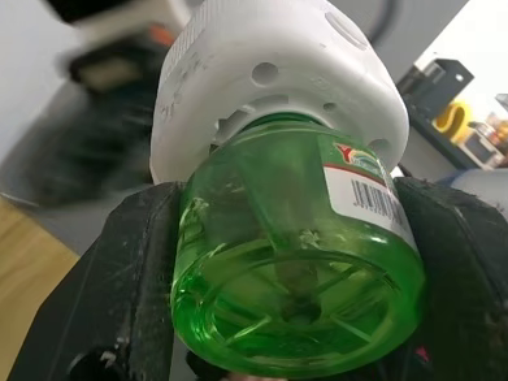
I'm wondering whether the green bottle at (300, 280) is less wide than 7.9 cm. Yes or no?
Answer:
Yes
Need depth of the green bottle at (300, 280) from the camera.
Answer:
Its depth is about 7.7 cm.
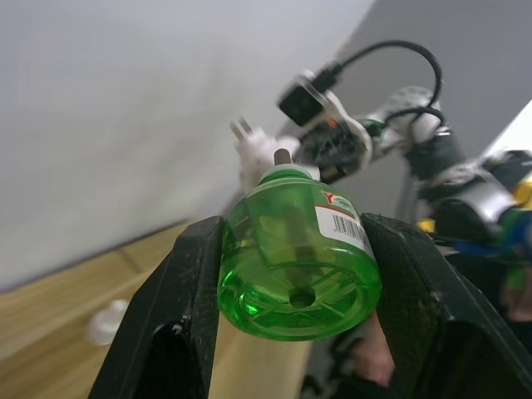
Need depth of the green bottle at (300, 278) from the camera.
Answer:
Its depth is about 7.9 cm.
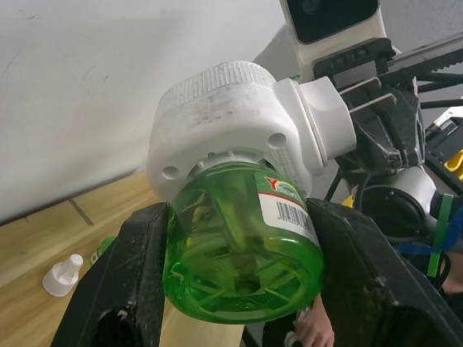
Need depth of the green bottle at (245, 259) from the camera.
Answer:
Its depth is about 7.4 cm.
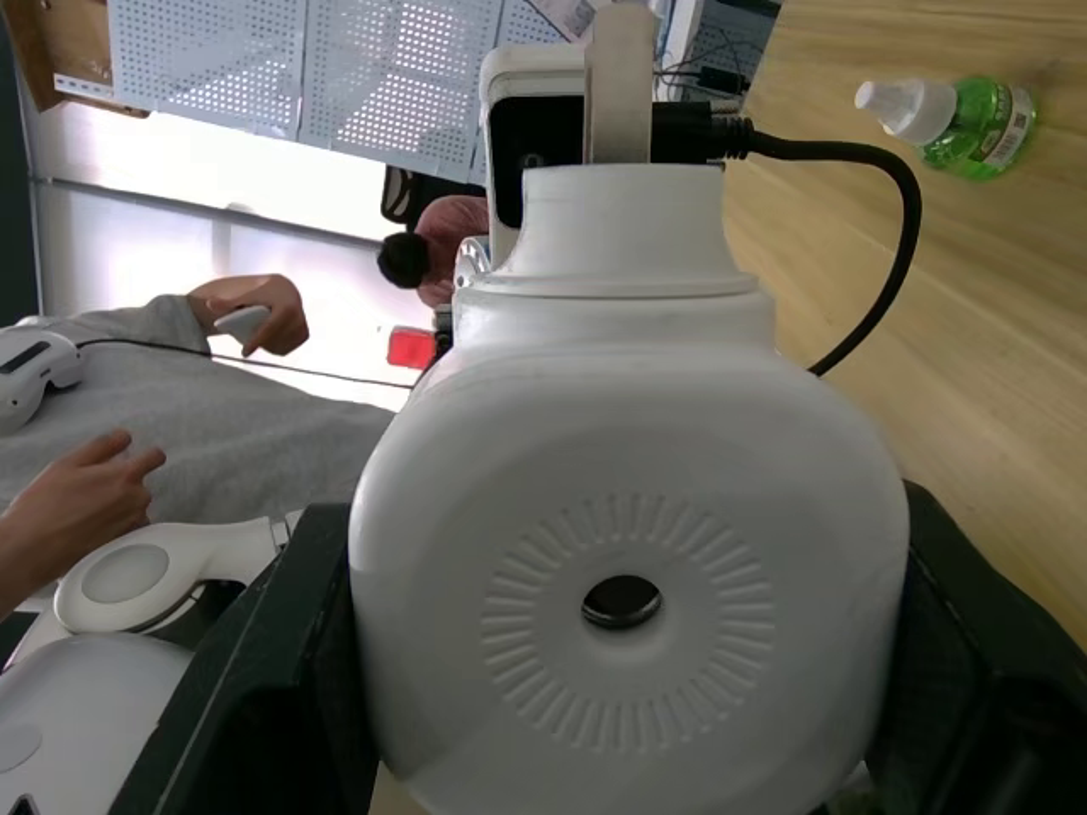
Need depth of the white cap at (914, 109) from the camera.
Answer:
Its depth is about 32.0 cm.
